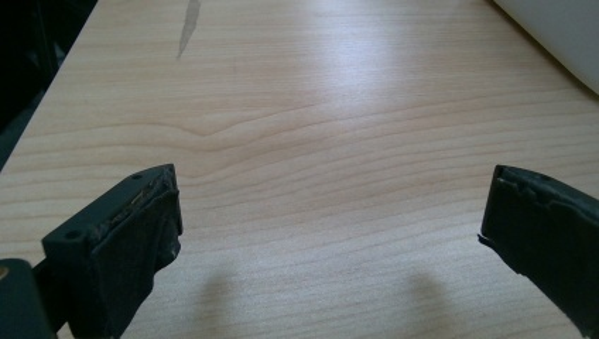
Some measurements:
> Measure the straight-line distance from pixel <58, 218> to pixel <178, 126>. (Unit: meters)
0.063
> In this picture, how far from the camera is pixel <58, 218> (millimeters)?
123
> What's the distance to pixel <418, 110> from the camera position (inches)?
6.3
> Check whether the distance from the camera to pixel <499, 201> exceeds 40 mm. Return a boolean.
true
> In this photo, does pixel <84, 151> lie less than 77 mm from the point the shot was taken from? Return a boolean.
false
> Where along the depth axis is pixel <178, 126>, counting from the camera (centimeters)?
15.3
